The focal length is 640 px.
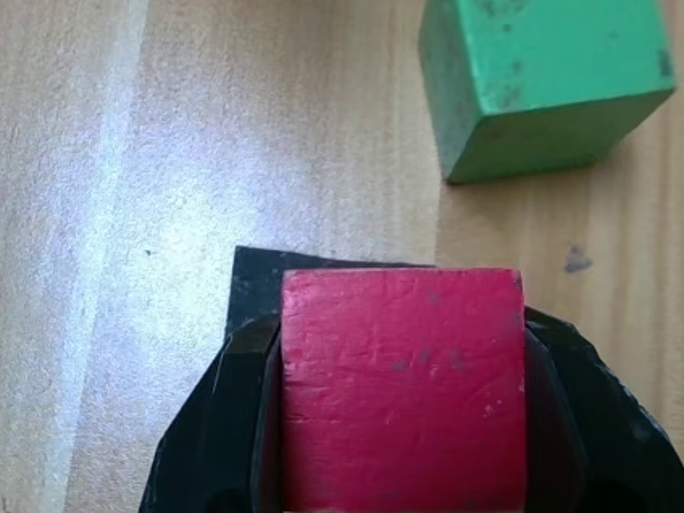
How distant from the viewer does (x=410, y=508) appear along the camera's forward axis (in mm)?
100

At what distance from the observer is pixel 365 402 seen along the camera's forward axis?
0.103m

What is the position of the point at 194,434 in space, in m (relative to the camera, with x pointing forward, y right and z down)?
(0.086, -0.020, 0.025)

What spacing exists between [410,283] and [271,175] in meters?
0.065

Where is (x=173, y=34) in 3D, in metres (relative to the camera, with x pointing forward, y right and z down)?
(0.168, -0.044, -0.057)

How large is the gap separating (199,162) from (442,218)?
0.204 feet

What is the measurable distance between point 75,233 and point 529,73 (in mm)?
109

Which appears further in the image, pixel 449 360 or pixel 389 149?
pixel 389 149

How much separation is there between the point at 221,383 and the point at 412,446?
3.2 centimetres

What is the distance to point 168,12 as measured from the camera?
170mm

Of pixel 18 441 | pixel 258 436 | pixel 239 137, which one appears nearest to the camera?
pixel 258 436

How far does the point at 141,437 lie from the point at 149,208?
55mm

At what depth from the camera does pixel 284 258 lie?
15.6 cm

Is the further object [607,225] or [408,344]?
[607,225]

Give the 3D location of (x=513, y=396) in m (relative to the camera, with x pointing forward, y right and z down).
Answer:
(0.103, 0.028, 0.023)

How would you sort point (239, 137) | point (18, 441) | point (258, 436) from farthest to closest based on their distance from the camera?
point (239, 137), point (18, 441), point (258, 436)

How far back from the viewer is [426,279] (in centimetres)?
10.8

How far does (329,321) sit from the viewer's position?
0.107m

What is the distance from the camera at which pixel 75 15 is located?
0.552ft

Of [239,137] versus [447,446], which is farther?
[239,137]

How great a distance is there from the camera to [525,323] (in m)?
0.110

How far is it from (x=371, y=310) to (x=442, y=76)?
0.220ft

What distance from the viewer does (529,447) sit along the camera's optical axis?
101 millimetres
